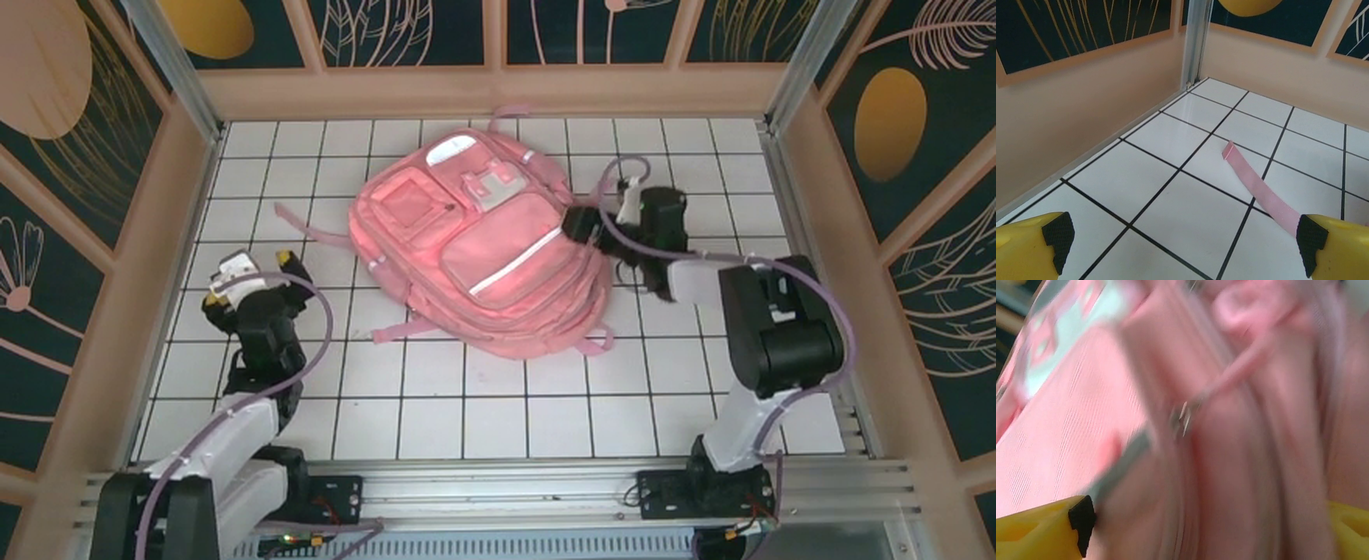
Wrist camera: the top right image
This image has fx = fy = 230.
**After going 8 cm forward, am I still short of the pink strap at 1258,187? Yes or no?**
yes

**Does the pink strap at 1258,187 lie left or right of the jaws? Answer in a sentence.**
The side of the gripper that the pink strap at 1258,187 is on is the right.

